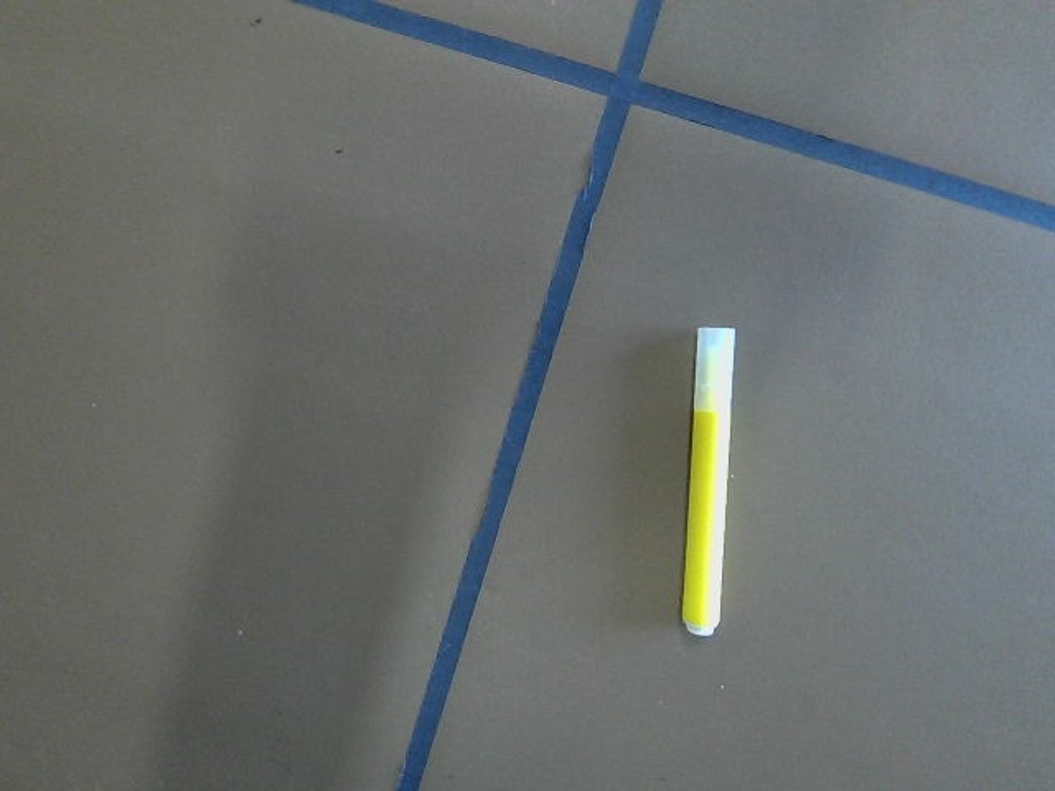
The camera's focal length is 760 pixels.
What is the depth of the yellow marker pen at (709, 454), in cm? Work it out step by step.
Physical size ≈ 13.3 cm
Edge pixels: (700, 635), (716, 329)
Size in the image = √((716 - 700)² + (635 - 329)²) = 306 px
Distance from the camera = focal length × physical size / size in the image = 760 × 13.3 / 306 = 33.0 cm
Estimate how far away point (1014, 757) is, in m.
0.34
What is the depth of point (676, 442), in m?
0.34
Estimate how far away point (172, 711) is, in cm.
34.8
